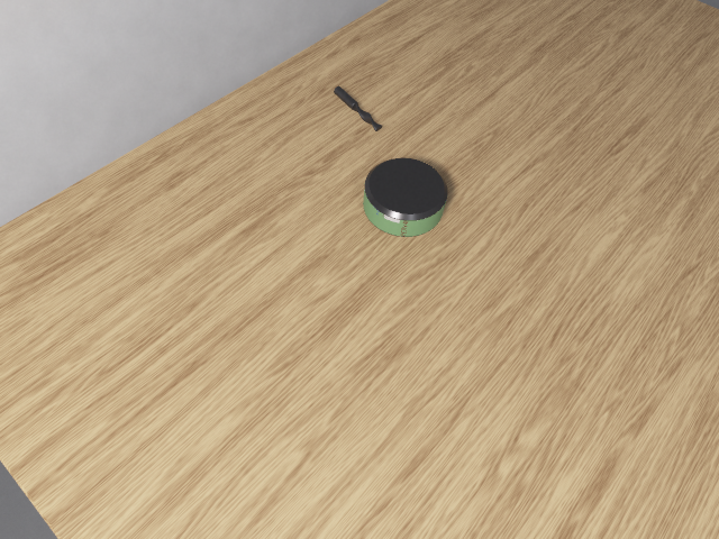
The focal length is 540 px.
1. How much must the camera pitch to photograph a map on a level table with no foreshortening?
about 34°
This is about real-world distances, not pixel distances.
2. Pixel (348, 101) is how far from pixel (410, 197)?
about 0.186 m
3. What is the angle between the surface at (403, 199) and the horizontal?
about 0°
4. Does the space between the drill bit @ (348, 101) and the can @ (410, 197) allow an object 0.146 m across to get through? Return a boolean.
false
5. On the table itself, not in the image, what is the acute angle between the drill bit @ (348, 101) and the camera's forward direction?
about 41°
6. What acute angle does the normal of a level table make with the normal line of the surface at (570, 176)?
about 0°
